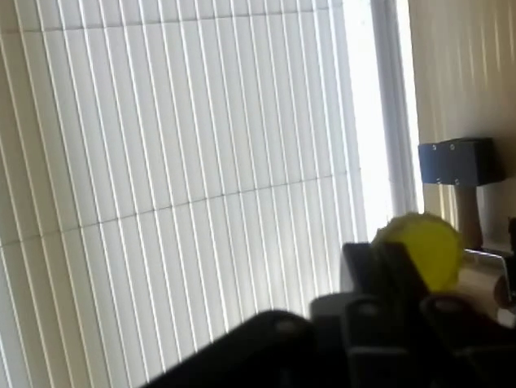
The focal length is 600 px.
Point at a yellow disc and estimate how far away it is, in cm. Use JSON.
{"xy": [431, 240], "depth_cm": 17.0}
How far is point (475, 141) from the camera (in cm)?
61.2
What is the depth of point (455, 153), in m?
0.625
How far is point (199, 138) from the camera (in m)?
0.692
